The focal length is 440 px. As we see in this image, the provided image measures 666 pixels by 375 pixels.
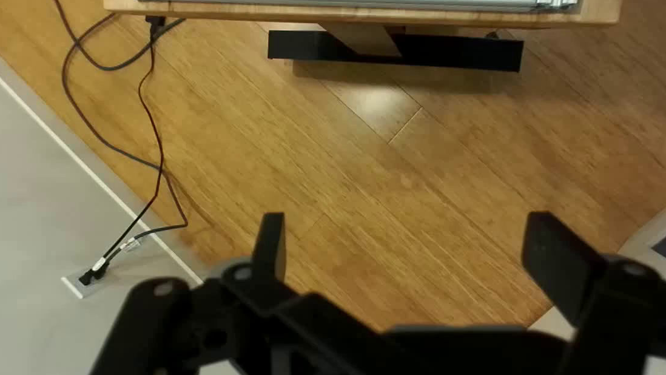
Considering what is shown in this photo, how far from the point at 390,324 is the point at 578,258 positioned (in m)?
1.272

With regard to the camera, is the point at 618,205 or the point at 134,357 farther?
the point at 618,205

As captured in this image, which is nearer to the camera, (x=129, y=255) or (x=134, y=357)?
(x=134, y=357)

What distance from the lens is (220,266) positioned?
56.75 inches

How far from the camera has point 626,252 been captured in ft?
3.674

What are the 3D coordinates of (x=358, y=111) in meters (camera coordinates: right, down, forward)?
(0.071, -0.214, 1.255)

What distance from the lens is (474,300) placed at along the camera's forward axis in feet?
4.159

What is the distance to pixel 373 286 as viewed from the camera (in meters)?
1.328

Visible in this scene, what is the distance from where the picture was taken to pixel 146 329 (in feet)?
0.308

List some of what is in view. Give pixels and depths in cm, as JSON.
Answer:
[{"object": "wooden floor", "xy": [390, 190], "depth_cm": 126.9}]

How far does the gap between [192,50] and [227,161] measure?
0.358 metres

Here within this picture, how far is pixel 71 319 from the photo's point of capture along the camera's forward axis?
1.001m

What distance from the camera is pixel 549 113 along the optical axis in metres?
1.138

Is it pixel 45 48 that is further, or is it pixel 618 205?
pixel 45 48

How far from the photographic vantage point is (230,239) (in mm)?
1416

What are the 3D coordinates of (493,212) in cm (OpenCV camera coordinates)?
(43.3, 6.8, 121.6)

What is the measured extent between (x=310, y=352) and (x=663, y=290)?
0.092 m

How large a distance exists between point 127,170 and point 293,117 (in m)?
0.619
